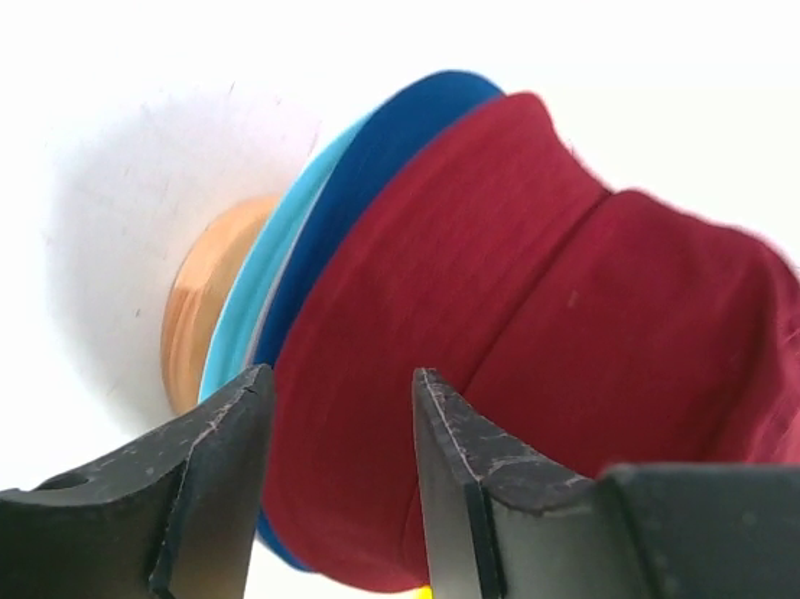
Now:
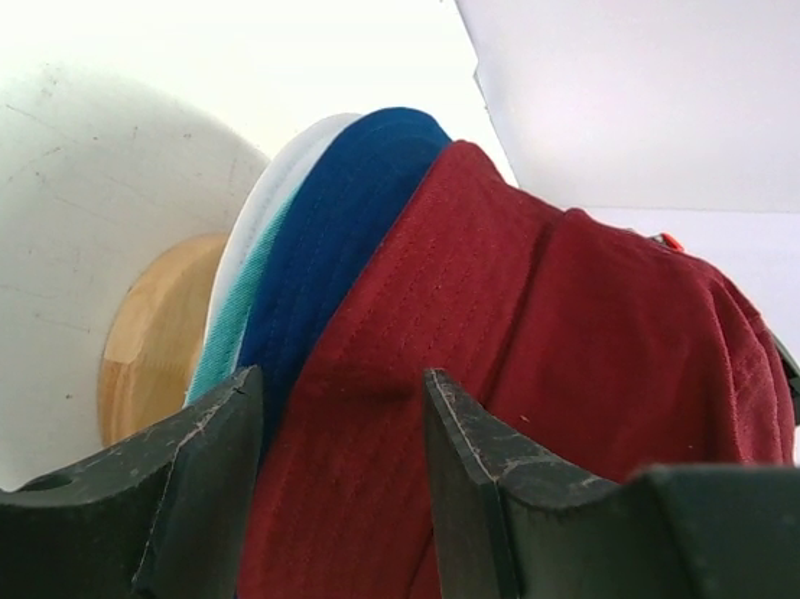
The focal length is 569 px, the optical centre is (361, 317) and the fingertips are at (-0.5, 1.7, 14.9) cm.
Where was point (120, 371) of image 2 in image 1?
[187, 297]
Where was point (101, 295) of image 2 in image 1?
[181, 225]
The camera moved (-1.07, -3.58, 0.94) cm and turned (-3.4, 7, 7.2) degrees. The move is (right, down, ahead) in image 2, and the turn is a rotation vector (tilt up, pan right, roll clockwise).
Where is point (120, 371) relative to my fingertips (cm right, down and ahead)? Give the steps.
Same point in image 1: (187, 297)
Lens distortion: small
Without the rotation = (187, 297) rotated by (3.4, -7, -7.2) degrees = (104, 289)
Shift in y = 289 - 371 = -82 px
Pixels from centre = 289 - 317 = -28 px
Depth = (focal length · move down - pixels from centre · move ahead) / shift = (569 · (-3.58) - (-28) · 0.94) / (-82) = (-2037.02 - (-26.32)) / (-82) = -2010.7 / (-82) = 24.5 cm
Right of the camera = (x - centre x) · depth / focal length = (120 - 361) · 24.5 / 569 = -10.4 cm
Down from the camera = (y - centre y) · depth / focal length = (371 - 317) · 24.5 / 569 = 2.3 cm
Offset = (right, down, depth) - fingertips = (-10.4, 2.3, 24.5) - (-0.5, 1.7, 14.9) = (-9.9, 0.6, 9.6) cm
Would closing now pinch that exact spot? no
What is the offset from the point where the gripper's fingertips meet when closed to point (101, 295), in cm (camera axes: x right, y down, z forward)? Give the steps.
Same point in image 1: (181, 225)
Lens distortion: small
Without the rotation = (181, 225) rotated by (3.4, -7, -7.2) degrees = (86, 214)
Shift in y = 214 - 295 = -81 px
Pixels from centre = 214 - 317 = -103 px
Depth = (focal length · move down - pixels from centre · move ahead) / shift = (569 · (-3.58) - (-103) · 0.94) / (-81) = (-2037.02 - (-96.82)) / (-81) = -1940.2 / (-81) = 24.0 cm
Right of the camera = (x - centre x) · depth / focal length = (101 - 361) · 24.0 / 569 = -11.0 cm
Down from the camera = (y - centre y) · depth / focal length = (295 - 317) · 24.0 / 569 = -0.9 cm
Offset = (right, down, depth) - fingertips = (-11.0, -0.9, 24.0) - (-0.5, 1.7, 14.9) = (-10.5, -2.6, 9.1) cm
Would closing now pinch that exact spot? no
